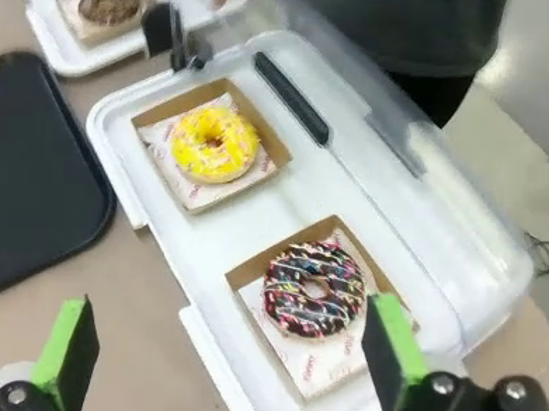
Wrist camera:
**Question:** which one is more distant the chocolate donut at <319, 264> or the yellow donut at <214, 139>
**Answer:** The yellow donut

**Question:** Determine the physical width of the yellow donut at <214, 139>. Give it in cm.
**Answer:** ~9.2 cm

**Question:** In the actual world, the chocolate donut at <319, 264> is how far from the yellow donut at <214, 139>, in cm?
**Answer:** ~18.4 cm

